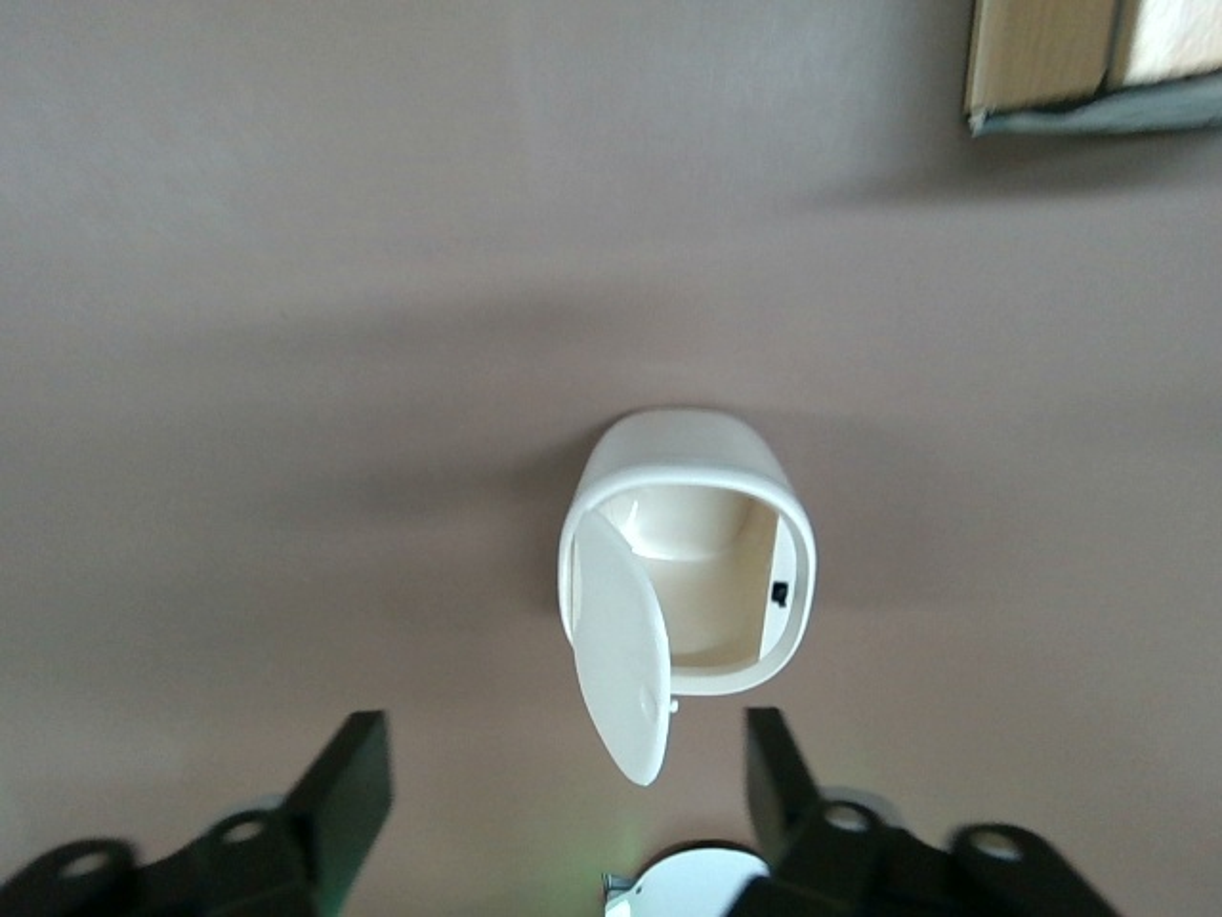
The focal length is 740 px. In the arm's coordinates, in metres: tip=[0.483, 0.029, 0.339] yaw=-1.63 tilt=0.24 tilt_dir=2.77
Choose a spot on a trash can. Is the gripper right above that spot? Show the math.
Trash can: pixel (688, 469)
Where the gripper would land: (644, 356)
Gap right in the picture ≈ 0.027 m
Gap up in the picture ≈ -0.029 m
Picture right, in the arm's axes = (cos(yaw), sin(yaw)) = (cos(-1.63), sin(-1.63)) = (-0.059, -0.998)
Picture up, in the arm's axes = (-sin(yaw), cos(yaw)) = (0.998, -0.059)
Move = gap right × picture right + gap up × picture up = 0.027 × (-0.059, -0.998) + (-0.029) × (0.998, -0.059) = (-0.031, -0.025) m
New position = tip + move = (0.483, 0.029) + (-0.031, -0.025) = (0.452, 0.004) m
Distance to move = √((-0.031)² + (-0.025)²) = 0.040 m
Lined up (within 0.02 m)? 0.040 ≥ 0.02, so no
